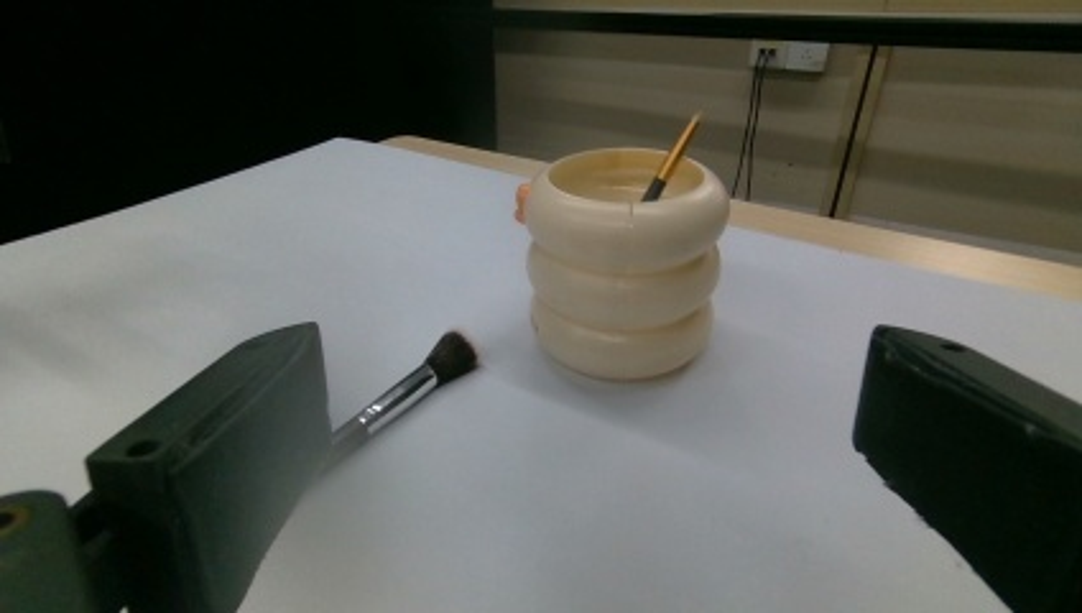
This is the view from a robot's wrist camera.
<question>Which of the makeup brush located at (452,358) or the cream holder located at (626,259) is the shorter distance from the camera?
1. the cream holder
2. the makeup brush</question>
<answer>1</answer>
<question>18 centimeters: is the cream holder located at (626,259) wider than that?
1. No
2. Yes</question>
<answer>1</answer>
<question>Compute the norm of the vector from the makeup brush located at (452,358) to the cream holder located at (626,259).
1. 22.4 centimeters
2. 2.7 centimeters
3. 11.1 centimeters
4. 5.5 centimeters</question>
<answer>3</answer>
